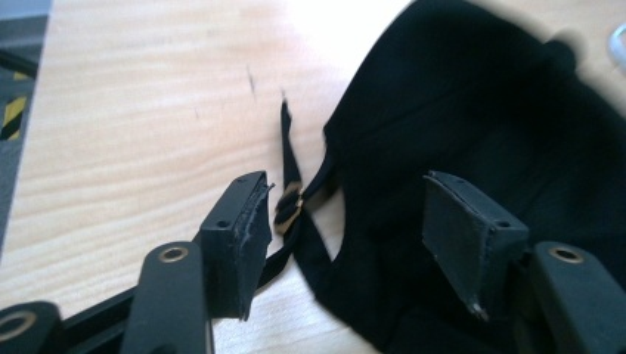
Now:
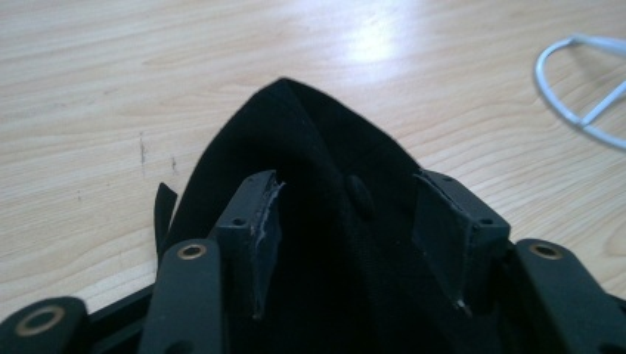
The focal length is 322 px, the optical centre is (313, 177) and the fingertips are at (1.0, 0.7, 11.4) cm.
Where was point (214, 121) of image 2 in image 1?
[316, 61]
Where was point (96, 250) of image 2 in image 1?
[220, 157]
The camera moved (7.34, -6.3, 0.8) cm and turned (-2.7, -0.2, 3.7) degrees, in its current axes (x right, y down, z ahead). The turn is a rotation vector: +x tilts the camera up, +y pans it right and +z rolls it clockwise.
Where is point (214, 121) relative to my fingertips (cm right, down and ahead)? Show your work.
Same point in image 1: (316, 61)
Lens distortion: small
Corrected for the turn = (316, 61) rotated by (2.7, 0.2, -3.7) degrees = (309, 44)
Shift in x = 309 - 214 = 95 px
Pixels from centre = 309 - 313 = -4 px
Depth = (focal length * move right - pixels from centre * move ahead) / shift = (322 * 7.34 - (-4) * 0.8) / 95 = (2363.48 - (-3.2)) / 95 = 2366.68 / 95 = 24.9 cm
Right of the camera = (x - centre x) * depth / focal length = (214 - 313) * 24.9 / 322 = -7.7 cm
Down from the camera = (y - centre y) * depth / focal length = (121 - 177) * 24.9 / 322 = -4.3 cm
Offset = (right, down, depth) - fingertips = (-7.7, -4.3, 24.9) - (1.0, 0.7, 11.4) = (-8.7, -5.0, 13.5) cm
Between the fingers? no
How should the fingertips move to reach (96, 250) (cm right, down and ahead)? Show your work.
Same point in image 1: (220, 157)
Lens distortion: small
Corrected for the turn = (220, 157) rotated by (2.7, 0.2, -3.7) degrees = (219, 148)
Shift in x = 219 - 96 = 123 px
Pixels from centre = 219 - 313 = -94 px
Depth = (focal length * move right - pixels from centre * move ahead) / shift = (322 * 7.34 - (-94) * 0.8) / 123 = (2363.48 - (-75.2)) / 123 = 2438.68 / 123 = 19.8 cm
Right of the camera: about -13.5 cm
Down from the camera: about 4.5 cm
Offset = (right, down, depth) - fingertips = (-13.5, 4.5, 19.8) - (1.0, 0.7, 11.4) = (-14.5, 3.8, 8.4) cm
Between the fingers? no
